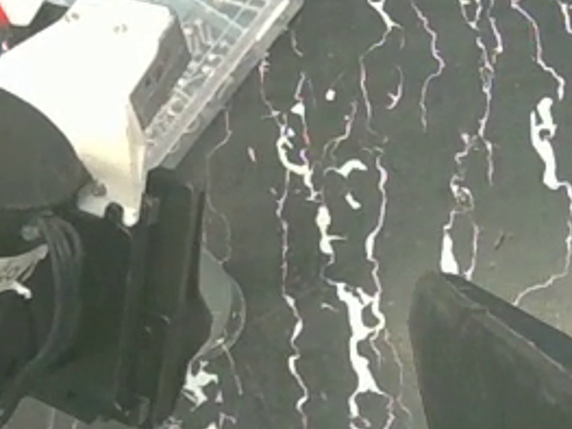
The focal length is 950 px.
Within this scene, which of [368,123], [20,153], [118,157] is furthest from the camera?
[368,123]

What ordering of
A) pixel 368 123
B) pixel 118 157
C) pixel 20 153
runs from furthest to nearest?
pixel 368 123
pixel 118 157
pixel 20 153

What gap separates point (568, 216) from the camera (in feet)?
1.750

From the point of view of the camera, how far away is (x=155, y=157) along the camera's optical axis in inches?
22.03

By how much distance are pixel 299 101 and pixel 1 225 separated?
378mm

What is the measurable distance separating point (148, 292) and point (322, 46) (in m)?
0.292

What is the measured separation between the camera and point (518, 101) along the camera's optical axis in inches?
21.81

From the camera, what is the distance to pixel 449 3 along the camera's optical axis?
577 mm

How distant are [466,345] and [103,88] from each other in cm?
19.1

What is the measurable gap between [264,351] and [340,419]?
57mm

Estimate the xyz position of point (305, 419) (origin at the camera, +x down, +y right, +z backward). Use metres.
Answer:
(0.114, 0.008, -0.541)

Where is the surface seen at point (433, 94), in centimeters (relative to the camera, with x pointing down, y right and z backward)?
(-7.0, 8.4, -56.6)

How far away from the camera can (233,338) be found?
1.840 feet

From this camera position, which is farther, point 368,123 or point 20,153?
point 368,123

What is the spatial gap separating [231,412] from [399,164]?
0.569 feet

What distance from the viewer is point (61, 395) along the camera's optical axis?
34.5cm

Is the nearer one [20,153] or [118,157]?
[20,153]

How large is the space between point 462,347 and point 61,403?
0.825 feet

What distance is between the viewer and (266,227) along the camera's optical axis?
57.2cm

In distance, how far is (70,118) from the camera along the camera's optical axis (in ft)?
0.921

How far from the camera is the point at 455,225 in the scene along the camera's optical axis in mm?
546

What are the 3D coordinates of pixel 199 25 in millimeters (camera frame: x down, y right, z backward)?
(-116, -55, -571)
